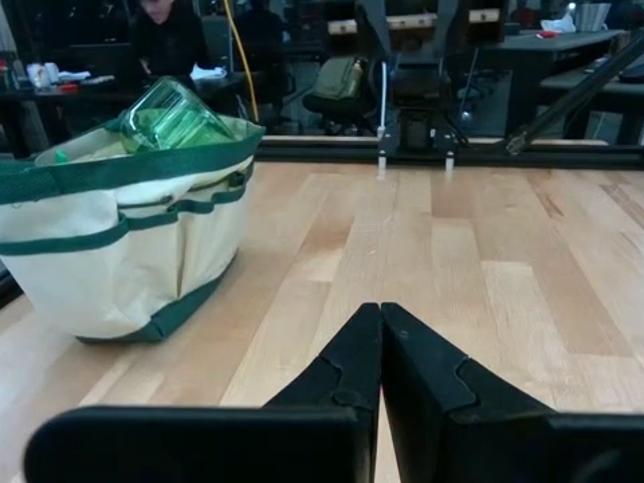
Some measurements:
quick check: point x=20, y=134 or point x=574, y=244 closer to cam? Point x=574, y=244.
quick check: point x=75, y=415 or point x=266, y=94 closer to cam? Point x=75, y=415.
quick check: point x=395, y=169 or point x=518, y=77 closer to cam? Point x=395, y=169.
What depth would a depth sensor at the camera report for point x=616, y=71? 59.7 centimetres.
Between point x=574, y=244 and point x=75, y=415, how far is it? 50.3 centimetres.
